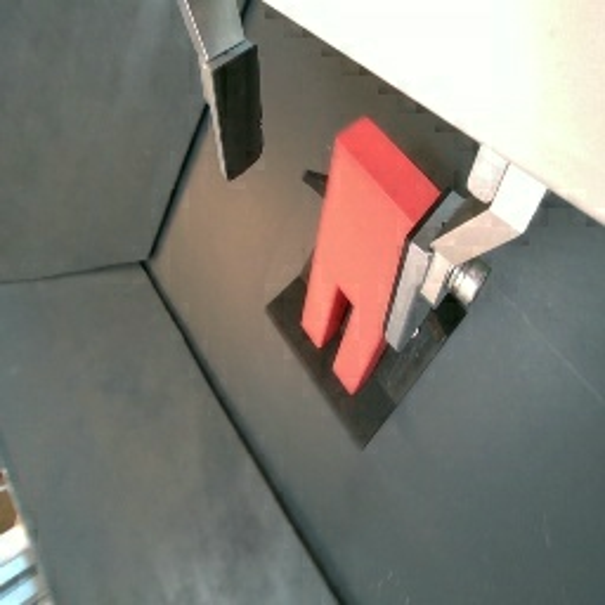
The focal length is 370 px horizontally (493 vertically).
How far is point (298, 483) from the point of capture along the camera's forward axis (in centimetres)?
36.5

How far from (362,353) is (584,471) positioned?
154mm

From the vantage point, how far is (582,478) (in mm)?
240

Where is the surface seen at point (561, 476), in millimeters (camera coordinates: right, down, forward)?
(179, 88, 246)

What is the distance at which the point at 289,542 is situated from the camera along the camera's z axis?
356 millimetres

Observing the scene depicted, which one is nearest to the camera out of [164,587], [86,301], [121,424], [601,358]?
[601,358]

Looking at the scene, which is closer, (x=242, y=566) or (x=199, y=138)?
(x=242, y=566)

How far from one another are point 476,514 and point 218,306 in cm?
28.0

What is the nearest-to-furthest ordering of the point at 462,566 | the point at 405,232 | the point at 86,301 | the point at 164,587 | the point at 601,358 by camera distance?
the point at 405,232, the point at 601,358, the point at 462,566, the point at 164,587, the point at 86,301

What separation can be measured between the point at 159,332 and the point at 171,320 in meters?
0.017

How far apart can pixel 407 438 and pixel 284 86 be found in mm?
255

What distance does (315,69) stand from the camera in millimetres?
317

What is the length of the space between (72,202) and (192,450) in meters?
0.253

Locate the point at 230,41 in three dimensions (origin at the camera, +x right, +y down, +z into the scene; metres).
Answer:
(-0.025, -0.074, 0.138)

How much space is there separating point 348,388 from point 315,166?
0.483ft

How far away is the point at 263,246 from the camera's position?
0.363 m

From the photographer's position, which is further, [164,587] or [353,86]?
[164,587]

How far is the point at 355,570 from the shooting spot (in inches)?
13.33

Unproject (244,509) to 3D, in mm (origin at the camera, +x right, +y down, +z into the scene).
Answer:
(-51, 155, 366)

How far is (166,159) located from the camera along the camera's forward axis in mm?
400

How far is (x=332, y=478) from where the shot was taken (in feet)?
1.129

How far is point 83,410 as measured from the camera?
40.0cm

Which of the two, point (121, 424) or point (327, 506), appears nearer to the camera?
point (327, 506)
